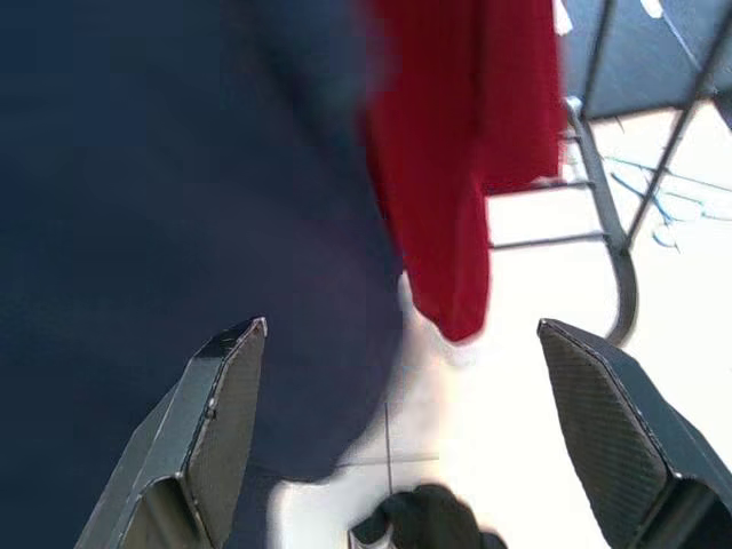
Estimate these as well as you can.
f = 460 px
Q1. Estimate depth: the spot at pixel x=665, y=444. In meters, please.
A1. 0.069 m

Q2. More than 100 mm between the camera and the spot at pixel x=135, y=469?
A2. No

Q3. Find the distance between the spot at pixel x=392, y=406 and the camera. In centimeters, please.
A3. 79.3 cm

